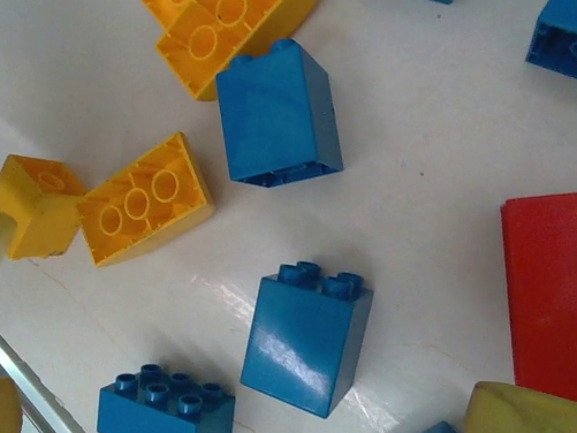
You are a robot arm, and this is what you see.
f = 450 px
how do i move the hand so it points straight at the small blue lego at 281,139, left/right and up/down 0.5 in right, 1.4 in up
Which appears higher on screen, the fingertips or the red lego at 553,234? The red lego at 553,234
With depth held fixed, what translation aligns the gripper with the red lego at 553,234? 3.0 in right, 0.9 in up
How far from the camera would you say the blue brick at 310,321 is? Around 5.6 in
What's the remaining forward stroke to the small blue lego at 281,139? Around 3.0 in
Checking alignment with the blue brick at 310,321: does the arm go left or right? Right
